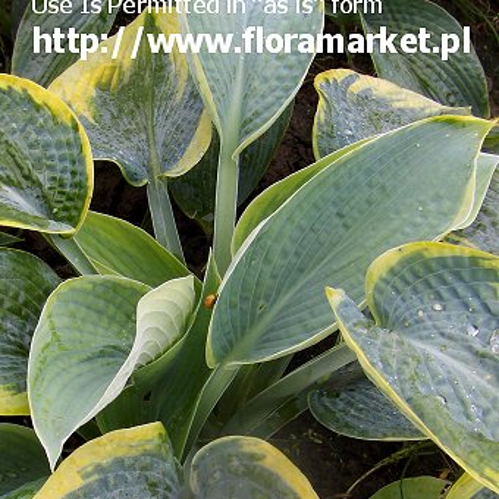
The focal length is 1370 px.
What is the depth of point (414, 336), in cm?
69.8
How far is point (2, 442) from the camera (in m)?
0.793
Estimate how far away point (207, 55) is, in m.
0.822
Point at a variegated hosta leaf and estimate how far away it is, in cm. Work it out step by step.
Pixel: (342, 237)
Edge pixels: (207, 354), (483, 122)
Apparent size = sqrt((483 - 207)^2 + (354 - 122)^2) = 361 px
True size: about 20.0 cm
Depth = focal length * true size / apparent size = 1370 * 20.0 / 361 = 75.9 cm
